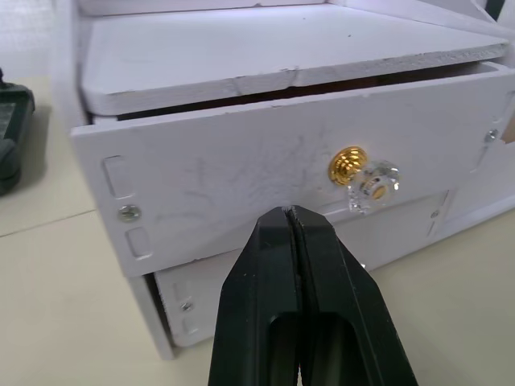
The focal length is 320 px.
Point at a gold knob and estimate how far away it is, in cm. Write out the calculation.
Location: (349, 165)
Opposite edges: (331, 180), (361, 148)
Apparent size = √((361 − 331)² + (180 − 148)²) = 44 px
Actual size ≈ 1.3 cm
Depth = focal length × actual size / apparent size = 320 × 1.3 / 44 = 9.5 cm
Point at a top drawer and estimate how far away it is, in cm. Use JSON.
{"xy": [241, 170], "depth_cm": 8.5}
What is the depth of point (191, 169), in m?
0.081
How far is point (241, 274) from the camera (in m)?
0.069
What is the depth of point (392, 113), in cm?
9.7
